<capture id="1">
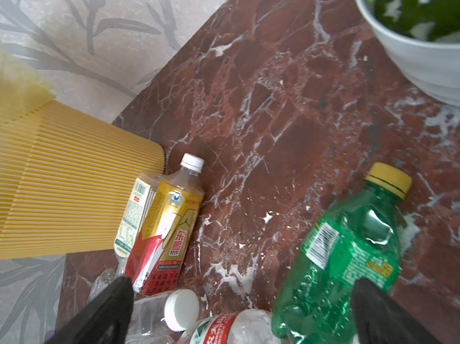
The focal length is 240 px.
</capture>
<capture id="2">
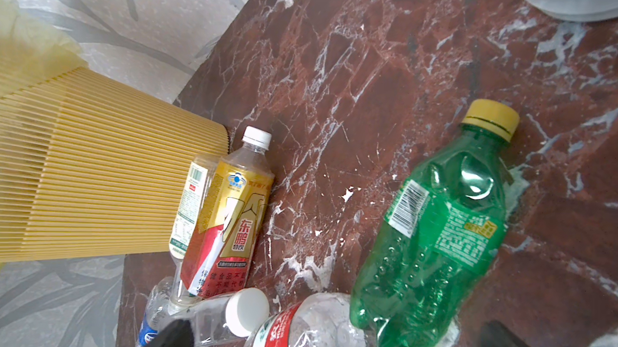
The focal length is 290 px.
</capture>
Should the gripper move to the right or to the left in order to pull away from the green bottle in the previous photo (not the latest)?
left
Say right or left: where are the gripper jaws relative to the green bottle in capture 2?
left
